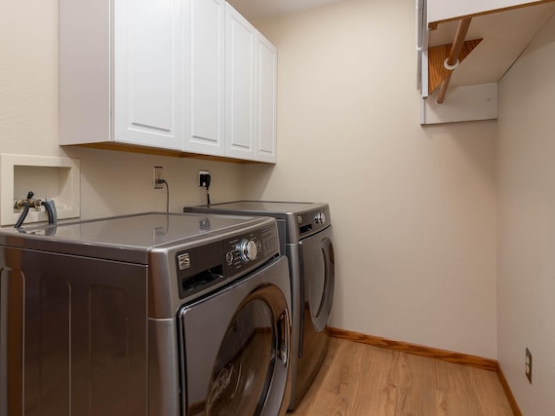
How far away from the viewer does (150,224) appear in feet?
3.74

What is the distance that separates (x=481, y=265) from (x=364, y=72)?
1429mm

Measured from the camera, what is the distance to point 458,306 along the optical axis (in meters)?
1.93

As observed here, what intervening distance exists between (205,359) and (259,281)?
0.29 m

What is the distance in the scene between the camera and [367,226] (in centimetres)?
215

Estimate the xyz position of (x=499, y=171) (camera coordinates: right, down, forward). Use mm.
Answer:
(1238, -201, 1736)

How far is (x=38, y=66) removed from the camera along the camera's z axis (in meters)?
1.18

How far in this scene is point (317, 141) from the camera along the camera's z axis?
2274 millimetres

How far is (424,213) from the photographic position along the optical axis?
6.54 feet

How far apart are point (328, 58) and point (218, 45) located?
887 millimetres

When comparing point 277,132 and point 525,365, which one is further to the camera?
point 277,132

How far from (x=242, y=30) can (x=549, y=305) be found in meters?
1.99

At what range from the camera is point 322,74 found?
7.39 feet

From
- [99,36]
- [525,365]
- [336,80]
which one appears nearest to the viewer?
[99,36]

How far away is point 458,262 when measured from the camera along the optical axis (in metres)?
1.92

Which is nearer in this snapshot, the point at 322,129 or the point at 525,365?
the point at 525,365

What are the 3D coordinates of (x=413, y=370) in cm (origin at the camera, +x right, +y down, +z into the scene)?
(80, 97, 186)

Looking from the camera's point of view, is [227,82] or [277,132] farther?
[277,132]

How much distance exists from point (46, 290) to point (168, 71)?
958 mm

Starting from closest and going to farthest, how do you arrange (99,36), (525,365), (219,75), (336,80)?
(99,36), (525,365), (219,75), (336,80)

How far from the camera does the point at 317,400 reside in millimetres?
1611

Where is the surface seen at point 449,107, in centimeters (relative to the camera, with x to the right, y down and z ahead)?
(102, -60, 186)

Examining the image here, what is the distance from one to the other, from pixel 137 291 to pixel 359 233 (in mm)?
1719
